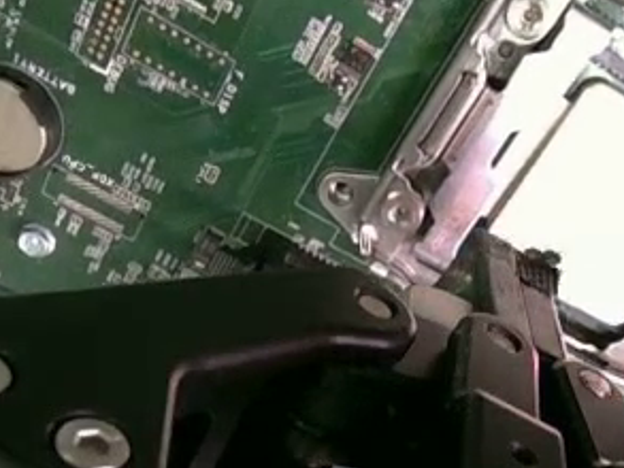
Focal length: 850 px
Q: Judging from the image, how far is the spot at (552, 198) from the lowered cpu cover @ (461, 135) (cm)? No need to be exact.
A: Best guess: 2 cm.
Q: Quick one: depth of the lowered cpu cover @ (461, 135) (cm)? No need to be exact.
A: Roughly 17 cm.
Q: Tell me how far into the scene the spot at (339, 318) sits, measured from the camera. Report lengths in cm. No need to be exact.
A: The camera is 10 cm from the spot at (339, 318).
Q: distance camera the spot at (356, 201)
Report lengths in cm. No need to be exact.
A: Its depth is about 18 cm.
Q: What's the range from the camera to the spot at (552, 198) (cm)? No need to be exact.
A: Close to 17 cm.
